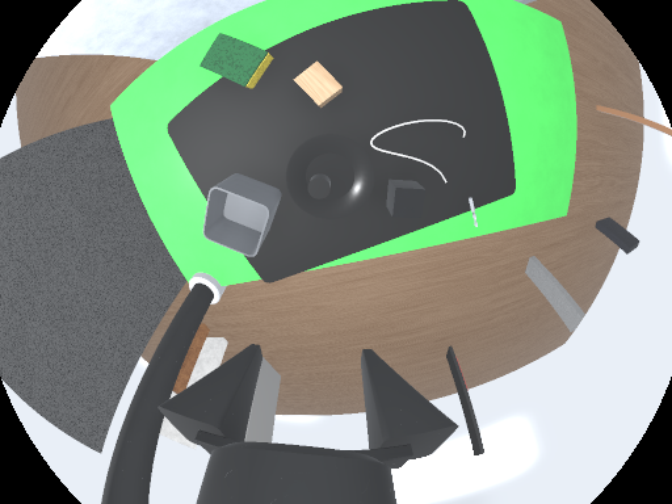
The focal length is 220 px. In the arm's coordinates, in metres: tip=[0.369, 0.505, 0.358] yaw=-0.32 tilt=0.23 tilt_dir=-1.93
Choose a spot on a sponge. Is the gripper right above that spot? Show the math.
Sponge: pixel (236, 61)
Where the gripper would land: (326, 194)
Gap right in the image ≈ -0.133 m
Gap up in the image ≈ 0.224 m
Image right, in the arm's axes = (cos(yaw), sin(yaw)) = (cos(-0.32), sin(-0.32)) = (0.949, -0.315)
Image up, in the arm's axes = (-sin(yaw), cos(yaw)) = (0.315, 0.949)
Move = gap right × image right + gap up × image up = -0.133 × (0.949, -0.315) + 0.224 × (0.315, 0.949) = (-0.056, 0.254) m
Goal = tip + move = (0.369, 0.505) + (-0.056, 0.254) = (0.313, 0.759) m
Length of the move = √((-0.056)² + 0.254²) = 0.260 m
Lined up (within 0.02 m)? 0.260 ≥ 0.02, so no
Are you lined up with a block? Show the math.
Block: pixel (404, 198)
Where the gripper would land: (326, 194)
Gap right in the image ≈ 0.120 m
Gap up in the image ≈ 0.014 m
Image right, in the arm's axes = (cos(yaw), sin(yaw)) = (cos(-0.32), sin(-0.32)) = (0.949, -0.315)
Image up, in the arm's axes = (-sin(yaw), cos(yaw)) = (0.315, 0.949)
Move = gap right × image right + gap up × image up = 0.120 × (0.949, -0.315) + 0.014 × (0.315, 0.949) = (0.118, -0.025) m
Goal = tip + move = (0.369, 0.505) + (0.118, -0.025) = (0.487, 0.480) m
Length of the move = √(0.118² + (-0.025)²) = 0.121 m
Lined up (within 0.02 m)? 0.121 ≥ 0.02, so no
